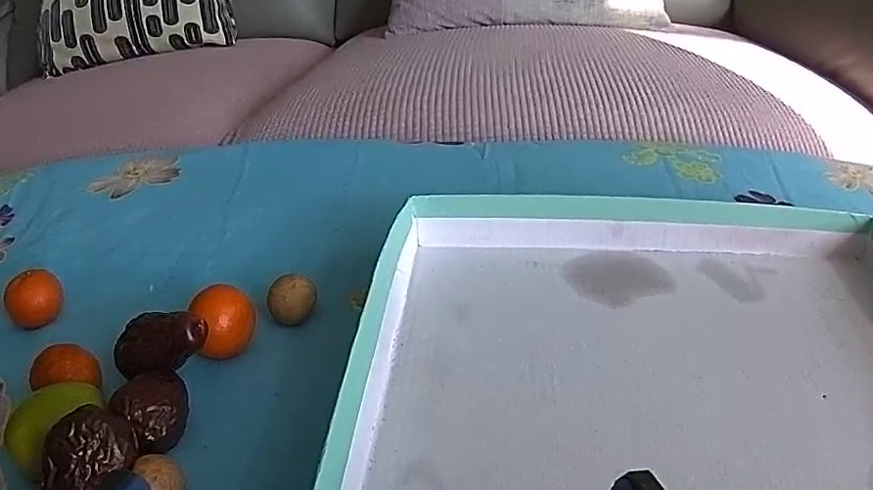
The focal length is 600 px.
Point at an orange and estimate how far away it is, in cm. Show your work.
Location: (229, 312)
Opposite edges: (215, 285), (234, 355)
Span in pixels = sqrt((234 - 215)^2 + (355 - 285)^2) = 73 px
Actual span: about 3.5 cm
Depth = focal length * actual span / span in pixels = 600 * 3.5 / 73 = 28.8 cm
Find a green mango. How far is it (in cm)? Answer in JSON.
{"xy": [27, 426], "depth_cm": 21.7}
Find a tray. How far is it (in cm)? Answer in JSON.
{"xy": [778, 361], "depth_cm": 23.3}
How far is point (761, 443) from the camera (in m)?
0.202
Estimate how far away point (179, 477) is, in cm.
21.5
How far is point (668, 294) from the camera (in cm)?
28.1
